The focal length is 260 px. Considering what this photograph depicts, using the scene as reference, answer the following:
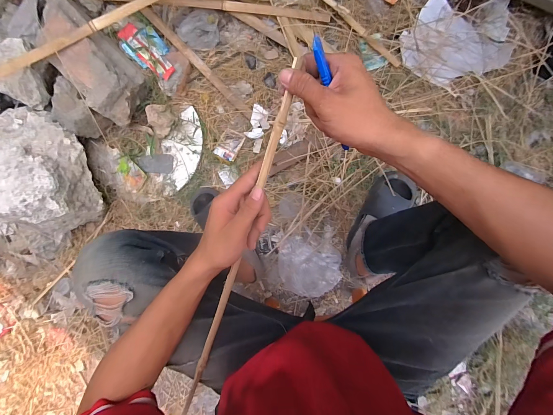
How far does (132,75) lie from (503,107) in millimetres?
1033

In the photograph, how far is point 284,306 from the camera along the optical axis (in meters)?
0.852

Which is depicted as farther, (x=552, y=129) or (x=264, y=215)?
(x=552, y=129)

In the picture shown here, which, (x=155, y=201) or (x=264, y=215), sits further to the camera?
(x=155, y=201)

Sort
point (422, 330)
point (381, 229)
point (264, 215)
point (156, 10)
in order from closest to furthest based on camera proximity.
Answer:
point (264, 215) → point (422, 330) → point (381, 229) → point (156, 10)

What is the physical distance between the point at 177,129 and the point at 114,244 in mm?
538

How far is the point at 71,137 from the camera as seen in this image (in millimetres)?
735

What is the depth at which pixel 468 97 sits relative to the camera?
2.406ft

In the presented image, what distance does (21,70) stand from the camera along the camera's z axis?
0.694 meters

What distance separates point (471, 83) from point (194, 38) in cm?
81.1

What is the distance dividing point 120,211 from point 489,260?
0.931 metres

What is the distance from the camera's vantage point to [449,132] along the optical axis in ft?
2.446

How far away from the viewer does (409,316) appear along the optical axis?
0.415m

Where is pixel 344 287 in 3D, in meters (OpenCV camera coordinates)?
(0.214, 0.254, 0.827)

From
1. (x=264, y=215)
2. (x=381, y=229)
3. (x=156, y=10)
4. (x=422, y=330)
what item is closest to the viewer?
(x=264, y=215)

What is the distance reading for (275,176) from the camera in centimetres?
82.2

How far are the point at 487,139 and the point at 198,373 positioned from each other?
900 mm

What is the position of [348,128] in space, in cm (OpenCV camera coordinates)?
(7.1, -7.8, 25.8)

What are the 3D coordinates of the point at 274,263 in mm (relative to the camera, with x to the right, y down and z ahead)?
(-6, 183, 854)

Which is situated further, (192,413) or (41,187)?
(192,413)

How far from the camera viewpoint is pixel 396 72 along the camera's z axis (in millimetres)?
761

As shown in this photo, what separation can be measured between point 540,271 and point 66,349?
3.937 ft

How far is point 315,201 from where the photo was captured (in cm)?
79.1
